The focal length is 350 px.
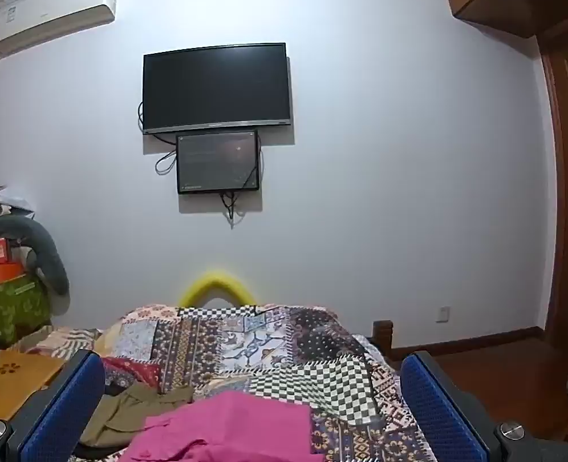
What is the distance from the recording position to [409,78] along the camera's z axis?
173.4 centimetres

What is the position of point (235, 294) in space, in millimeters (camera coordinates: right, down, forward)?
(-242, 322, 1756)

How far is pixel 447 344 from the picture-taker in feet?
6.225

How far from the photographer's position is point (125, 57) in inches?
64.25

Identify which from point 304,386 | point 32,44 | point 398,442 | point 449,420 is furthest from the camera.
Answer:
point 32,44

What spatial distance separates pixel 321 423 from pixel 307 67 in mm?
1643

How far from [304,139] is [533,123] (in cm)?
155.9

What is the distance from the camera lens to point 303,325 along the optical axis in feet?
3.044

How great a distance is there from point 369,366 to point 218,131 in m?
1.295

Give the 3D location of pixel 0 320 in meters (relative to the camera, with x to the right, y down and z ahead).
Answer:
(-1.349, 0.405, 1.247)

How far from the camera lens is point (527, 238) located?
6.169 ft

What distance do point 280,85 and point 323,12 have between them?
541mm

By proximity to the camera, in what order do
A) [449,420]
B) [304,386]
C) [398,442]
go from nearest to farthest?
[449,420] < [398,442] < [304,386]

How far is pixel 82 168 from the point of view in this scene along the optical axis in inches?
65.83

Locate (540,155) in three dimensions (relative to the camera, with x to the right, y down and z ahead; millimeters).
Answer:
(1697, -526, 1833)

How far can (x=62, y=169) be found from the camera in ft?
5.453

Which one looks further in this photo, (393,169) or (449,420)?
(393,169)

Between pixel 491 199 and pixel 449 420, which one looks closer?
pixel 449 420

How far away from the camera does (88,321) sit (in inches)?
68.41

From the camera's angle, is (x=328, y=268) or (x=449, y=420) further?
(x=328, y=268)

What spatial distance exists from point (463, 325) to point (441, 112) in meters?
1.253

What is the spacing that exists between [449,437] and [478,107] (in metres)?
2.174

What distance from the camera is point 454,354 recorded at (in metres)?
1.898
